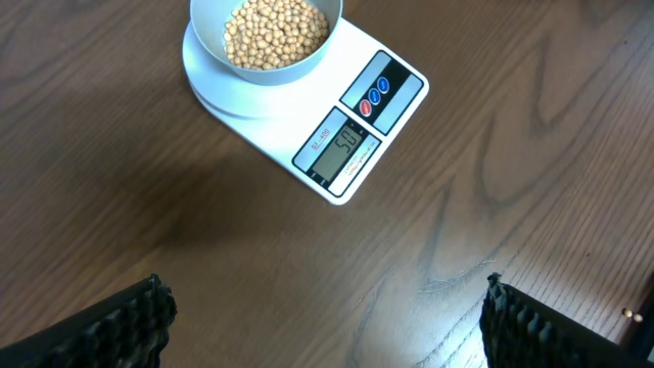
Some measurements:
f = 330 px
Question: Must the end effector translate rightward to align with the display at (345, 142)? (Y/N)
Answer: Y

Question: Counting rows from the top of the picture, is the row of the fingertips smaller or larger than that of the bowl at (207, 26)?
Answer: larger

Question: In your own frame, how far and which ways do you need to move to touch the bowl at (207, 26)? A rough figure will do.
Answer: 99 mm left / 70 mm up / 229 mm forward

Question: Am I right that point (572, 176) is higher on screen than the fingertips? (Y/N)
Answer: Y

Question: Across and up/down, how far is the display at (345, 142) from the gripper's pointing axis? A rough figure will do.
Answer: 15 mm right / 27 mm down

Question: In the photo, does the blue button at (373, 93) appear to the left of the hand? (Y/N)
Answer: N

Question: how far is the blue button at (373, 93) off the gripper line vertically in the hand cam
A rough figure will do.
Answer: 12 mm up

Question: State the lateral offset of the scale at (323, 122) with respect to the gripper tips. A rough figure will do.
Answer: 5 mm left

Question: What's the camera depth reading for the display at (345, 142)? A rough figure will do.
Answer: around 304 mm

